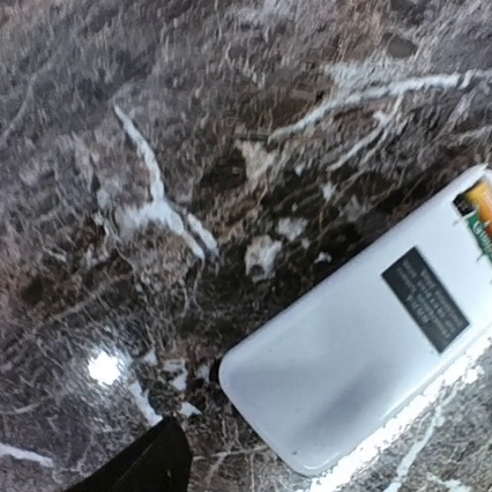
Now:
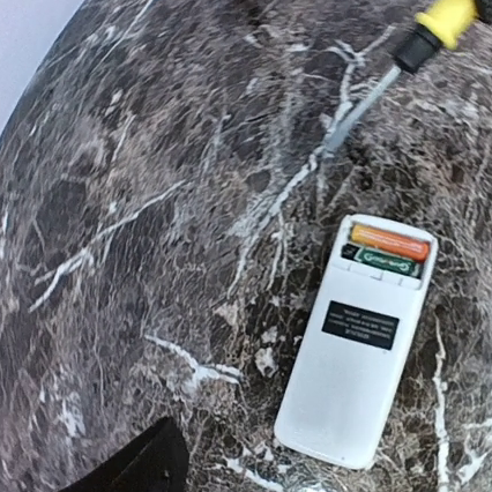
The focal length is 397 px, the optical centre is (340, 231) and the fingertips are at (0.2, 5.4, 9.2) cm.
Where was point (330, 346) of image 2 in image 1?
[377, 301]
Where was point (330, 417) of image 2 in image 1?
[317, 392]
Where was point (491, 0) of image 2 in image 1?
out of view
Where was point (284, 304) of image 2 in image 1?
[336, 203]
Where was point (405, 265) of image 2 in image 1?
out of view
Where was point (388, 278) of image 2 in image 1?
[483, 268]
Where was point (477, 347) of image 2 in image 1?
out of view
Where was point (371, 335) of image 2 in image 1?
[430, 321]
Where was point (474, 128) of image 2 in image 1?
out of view
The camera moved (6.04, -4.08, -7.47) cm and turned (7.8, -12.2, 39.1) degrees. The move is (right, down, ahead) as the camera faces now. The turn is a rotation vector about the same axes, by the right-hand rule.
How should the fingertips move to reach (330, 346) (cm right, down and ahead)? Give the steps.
Same point in image 1: (377, 301)
Lens distortion: small
Corrected for the turn = (377, 301) rotated by (-7.8, 12.2, -39.1) degrees = (520, 287)
Parallax in x = 520 - 330 = 190 px
Pixels from centre = 520 - 340 = 180 px
Depth = (focal length * move right - pixels from centre * move ahead) / parallax = (397 * 6.04 - 180 * (-7.47)) / 190 = (2397.88 - (-1344.6)) / 190 = 3742.48 / 190 = 19.7 cm
Right of the camera: about -0.5 cm
Down from the camera: about 5.9 cm
Offset = (right, down, depth) - fingertips = (-0.5, 5.9, 19.7) - (0.2, 5.4, 9.2) = (-0.7, 0.5, 10.5) cm
Between the fingers? no
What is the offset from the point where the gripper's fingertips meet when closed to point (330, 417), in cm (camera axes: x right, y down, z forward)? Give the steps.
Same point in image 1: (317, 392)
Lens distortion: large, but it mostly cancels out here
Corrected for the turn = (317, 392) rotated by (-7.8, 12.2, -39.1) degrees = (535, 409)
Parallax in x = 535 - 330 = 205 px
Pixels from centre = 535 - 340 = 195 px
Depth = (focal length * move right - pixels from centre * move ahead) / parallax = (397 * 6.04 - 195 * (-7.47)) / 205 = (2397.88 - (-1456.65)) / 205 = 3854.53 / 205 = 18.8 cm
Right of the camera: about -0.5 cm
Down from the camera: about 9.5 cm
Offset = (right, down, depth) - fingertips = (-0.5, 9.5, 18.8) - (0.2, 5.4, 9.2) = (-0.7, 4.1, 9.6) cm
Between the fingers? no
